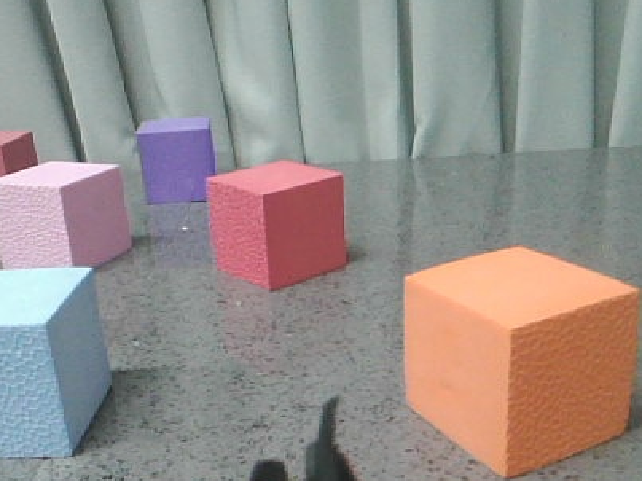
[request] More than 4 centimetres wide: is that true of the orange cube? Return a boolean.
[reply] True
